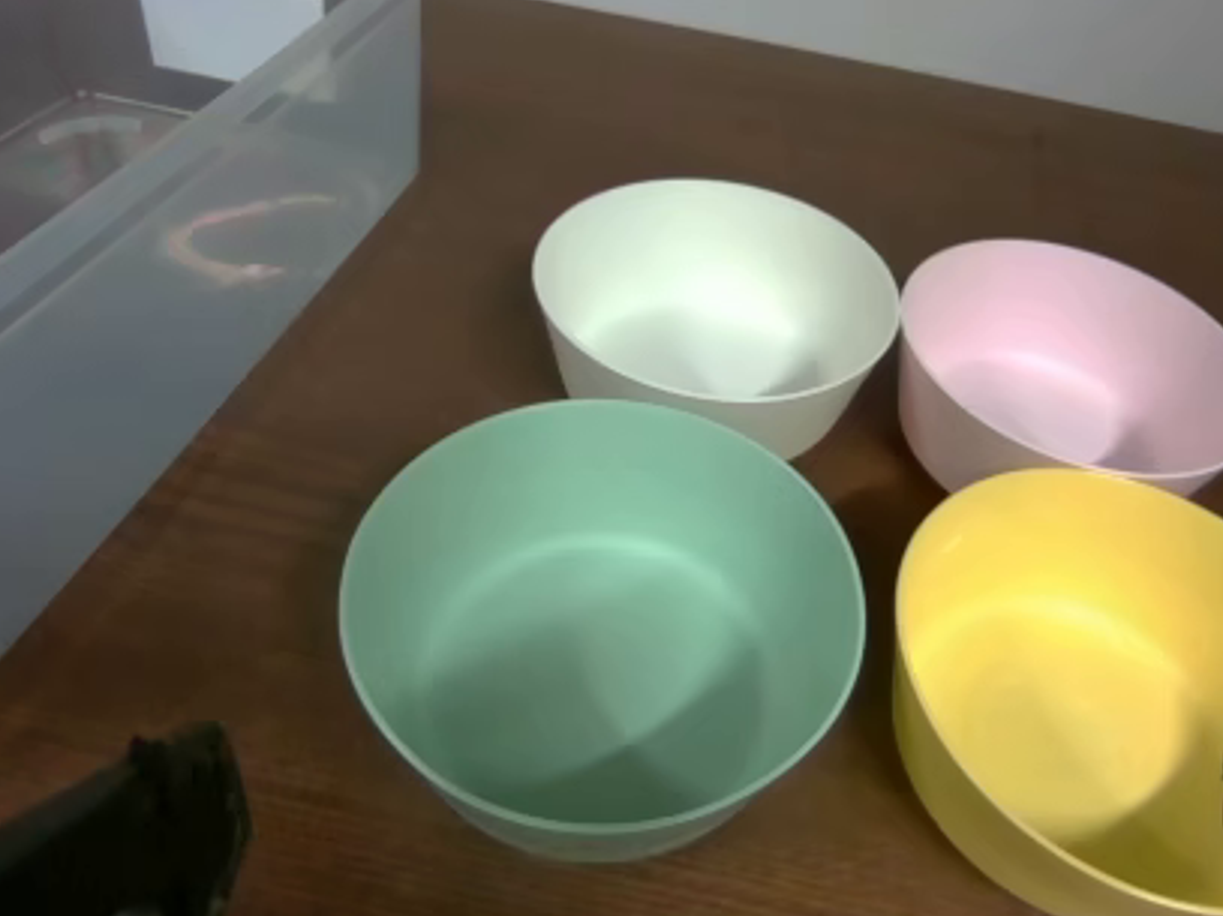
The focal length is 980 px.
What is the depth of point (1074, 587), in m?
0.285
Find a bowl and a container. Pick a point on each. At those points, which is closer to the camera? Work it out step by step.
Bowl: at (605, 584), depth ~ 27.6 cm
Container: at (91, 70), depth ~ 42.1 cm
Comparison: 27.6 < 42.1
Closer: bowl
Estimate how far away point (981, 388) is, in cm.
36.5
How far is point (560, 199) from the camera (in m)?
0.426
